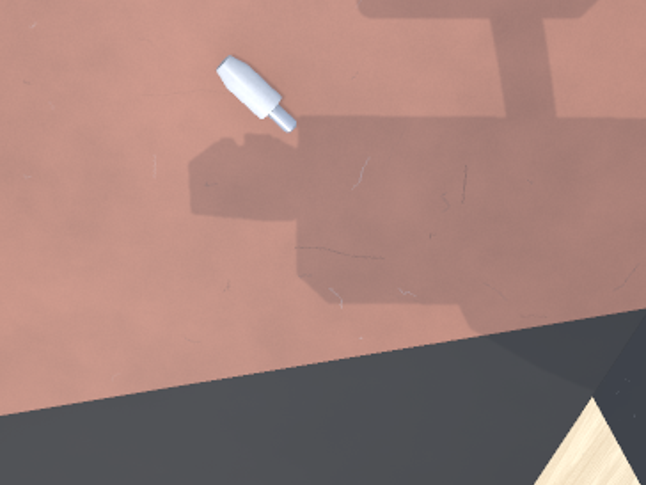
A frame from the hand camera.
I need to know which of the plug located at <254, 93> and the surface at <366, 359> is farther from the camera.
The surface at <366, 359>.

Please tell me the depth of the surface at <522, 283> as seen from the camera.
Approximately 31.0 centimetres.

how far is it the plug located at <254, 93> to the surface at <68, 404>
Approximately 16.7 centimetres.

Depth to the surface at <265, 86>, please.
Approximately 26.1 centimetres.

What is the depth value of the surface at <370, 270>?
Approximately 30.5 centimetres.

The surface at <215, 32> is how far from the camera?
Approximately 25.9 centimetres.

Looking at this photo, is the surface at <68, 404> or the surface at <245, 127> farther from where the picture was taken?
The surface at <68, 404>.

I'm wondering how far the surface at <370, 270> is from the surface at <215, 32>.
Approximately 11.1 centimetres.

